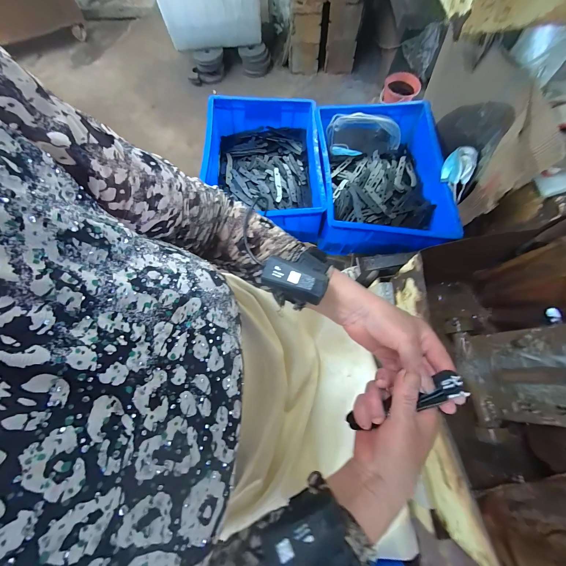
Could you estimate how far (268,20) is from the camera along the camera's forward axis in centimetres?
193.2

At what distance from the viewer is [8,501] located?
0.103 m

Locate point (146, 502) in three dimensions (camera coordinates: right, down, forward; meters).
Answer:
(-0.075, 0.120, 0.134)

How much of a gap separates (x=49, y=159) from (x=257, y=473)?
0.445 meters

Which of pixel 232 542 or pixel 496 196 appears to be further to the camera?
pixel 496 196

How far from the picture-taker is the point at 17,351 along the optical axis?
114 millimetres

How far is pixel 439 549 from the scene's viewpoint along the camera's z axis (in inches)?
40.44

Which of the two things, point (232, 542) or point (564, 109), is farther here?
point (564, 109)

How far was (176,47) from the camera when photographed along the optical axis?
1.751 m

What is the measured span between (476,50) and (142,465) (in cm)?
79.6

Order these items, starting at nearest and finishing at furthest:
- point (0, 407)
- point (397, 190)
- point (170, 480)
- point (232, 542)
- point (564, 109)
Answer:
point (0, 407)
point (170, 480)
point (232, 542)
point (564, 109)
point (397, 190)

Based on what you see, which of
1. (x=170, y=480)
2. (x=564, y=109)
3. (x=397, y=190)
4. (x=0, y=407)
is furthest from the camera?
(x=397, y=190)

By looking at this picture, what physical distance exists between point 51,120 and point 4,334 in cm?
12.0

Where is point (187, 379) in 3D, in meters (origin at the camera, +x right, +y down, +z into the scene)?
(-0.064, 0.064, 0.162)

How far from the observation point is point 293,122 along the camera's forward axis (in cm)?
75.4

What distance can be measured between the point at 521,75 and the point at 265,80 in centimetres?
202.1

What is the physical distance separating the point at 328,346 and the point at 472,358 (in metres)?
0.292

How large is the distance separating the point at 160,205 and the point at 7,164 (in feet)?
0.317

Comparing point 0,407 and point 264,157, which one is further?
point 264,157

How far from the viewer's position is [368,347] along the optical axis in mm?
315

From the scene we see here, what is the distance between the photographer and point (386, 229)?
1.777 feet

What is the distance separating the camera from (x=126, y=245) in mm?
167

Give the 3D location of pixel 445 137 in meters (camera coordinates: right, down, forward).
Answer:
(0.397, -0.355, 0.596)
